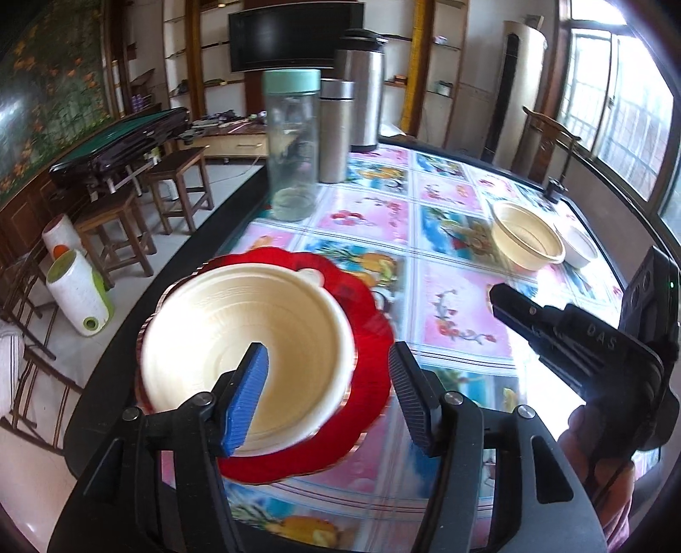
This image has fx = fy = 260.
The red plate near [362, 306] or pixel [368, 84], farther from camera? Seen from the camera, of the red plate near [362, 306] and pixel [368, 84] the further one is pixel [368, 84].
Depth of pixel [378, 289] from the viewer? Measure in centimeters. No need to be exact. Seen from the camera, pixel [378, 289] lies at a depth of 29 centimeters.
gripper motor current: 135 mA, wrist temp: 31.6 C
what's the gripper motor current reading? The gripper motor current is 135 mA.
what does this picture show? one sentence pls A gripper's view of a dining table set with bowls, a red plate and drink containers in a home-like room.
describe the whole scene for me A gripper is held over a table with a colorful fruit-and-flower patterned cover, with a cream bowl on a red scalloped plate between its fingers. More bowls, a clear bottle and metal flasks stand further back on the table, and another black gripper device is held at the right. Behind are wooden stools, a green-topped table, a wall-mounted TV and bright windows.
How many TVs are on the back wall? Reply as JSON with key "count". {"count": 1}
